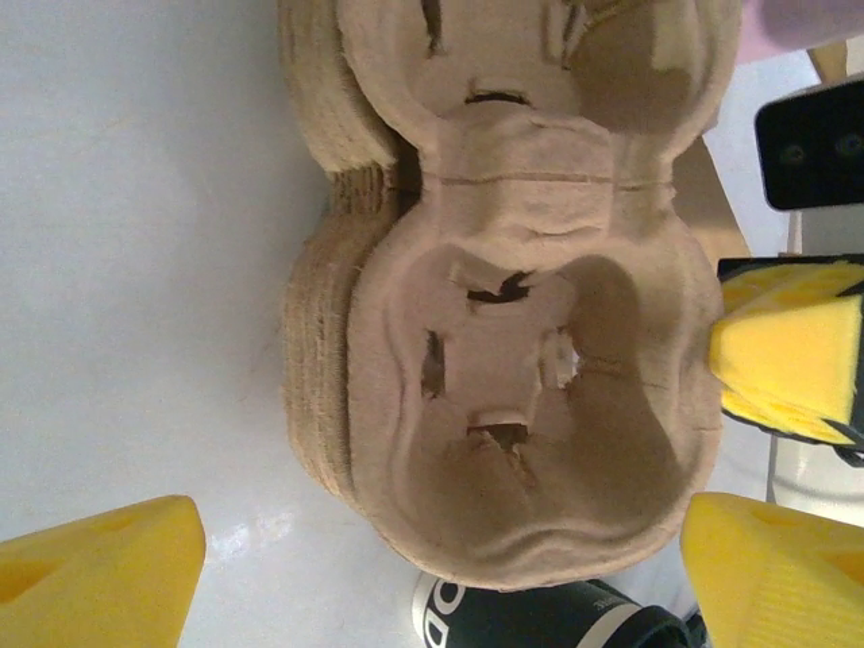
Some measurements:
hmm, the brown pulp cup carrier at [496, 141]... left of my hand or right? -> right
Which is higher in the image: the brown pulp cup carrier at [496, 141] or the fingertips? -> the brown pulp cup carrier at [496, 141]
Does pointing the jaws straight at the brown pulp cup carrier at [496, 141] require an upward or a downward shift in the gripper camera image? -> up
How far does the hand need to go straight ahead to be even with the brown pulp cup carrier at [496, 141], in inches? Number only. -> 2.3
